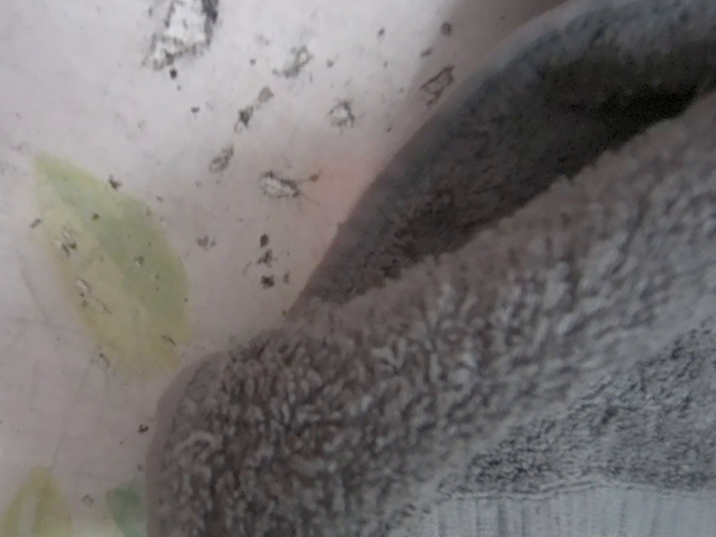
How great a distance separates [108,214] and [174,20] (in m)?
0.036

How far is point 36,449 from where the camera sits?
0.312 feet

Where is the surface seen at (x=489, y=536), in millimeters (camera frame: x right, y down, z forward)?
(32, 65, 150)

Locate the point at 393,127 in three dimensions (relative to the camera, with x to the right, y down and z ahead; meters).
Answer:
(0.006, -0.028, 0.130)

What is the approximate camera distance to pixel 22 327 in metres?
0.093

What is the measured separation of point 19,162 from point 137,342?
38 mm

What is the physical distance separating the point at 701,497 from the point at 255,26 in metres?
0.168

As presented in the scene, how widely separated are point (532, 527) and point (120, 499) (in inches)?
4.25

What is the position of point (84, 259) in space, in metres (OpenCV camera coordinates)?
(-0.052, -0.002, 0.098)

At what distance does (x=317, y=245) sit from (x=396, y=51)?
4.2 cm

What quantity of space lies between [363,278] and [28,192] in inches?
2.79

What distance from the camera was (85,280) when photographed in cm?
9.8

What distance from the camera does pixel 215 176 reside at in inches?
4.35

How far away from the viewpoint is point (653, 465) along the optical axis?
16.7cm

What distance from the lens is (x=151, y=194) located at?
104 millimetres

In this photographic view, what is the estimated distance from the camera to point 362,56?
12.5 cm

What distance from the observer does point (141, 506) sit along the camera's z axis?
106mm

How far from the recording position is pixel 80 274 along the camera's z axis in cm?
9.8
